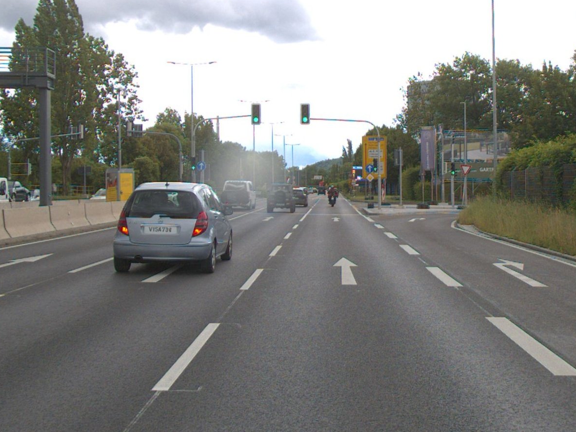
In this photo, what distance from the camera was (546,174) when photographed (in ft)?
96.7

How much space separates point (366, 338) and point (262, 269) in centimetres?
706

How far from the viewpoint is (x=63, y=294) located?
1162 cm

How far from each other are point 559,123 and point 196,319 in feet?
222

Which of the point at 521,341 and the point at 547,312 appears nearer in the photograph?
the point at 521,341

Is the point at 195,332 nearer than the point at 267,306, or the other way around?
the point at 195,332

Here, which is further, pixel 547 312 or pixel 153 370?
pixel 547 312

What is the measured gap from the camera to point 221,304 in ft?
35.0

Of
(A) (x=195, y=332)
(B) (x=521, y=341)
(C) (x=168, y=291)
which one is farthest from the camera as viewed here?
(C) (x=168, y=291)

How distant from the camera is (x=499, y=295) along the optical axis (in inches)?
449

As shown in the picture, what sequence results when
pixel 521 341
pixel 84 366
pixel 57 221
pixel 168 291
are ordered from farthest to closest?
pixel 57 221 → pixel 168 291 → pixel 521 341 → pixel 84 366

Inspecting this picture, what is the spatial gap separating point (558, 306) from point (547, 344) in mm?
2758

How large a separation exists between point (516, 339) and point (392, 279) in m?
5.58

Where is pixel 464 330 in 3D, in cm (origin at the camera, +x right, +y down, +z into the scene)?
(194, 120, 860)

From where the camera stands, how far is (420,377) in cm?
646

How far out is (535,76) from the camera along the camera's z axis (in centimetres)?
7521

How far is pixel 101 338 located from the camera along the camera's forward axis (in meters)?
8.19

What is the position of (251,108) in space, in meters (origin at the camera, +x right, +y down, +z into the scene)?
(-2.34, -6.75, 51.67)

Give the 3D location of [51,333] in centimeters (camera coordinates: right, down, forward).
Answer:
(-247, 118, 860)

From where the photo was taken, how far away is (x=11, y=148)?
80896 mm

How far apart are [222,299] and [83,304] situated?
1830mm

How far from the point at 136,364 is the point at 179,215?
21.4ft

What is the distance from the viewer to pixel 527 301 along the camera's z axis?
1091 cm
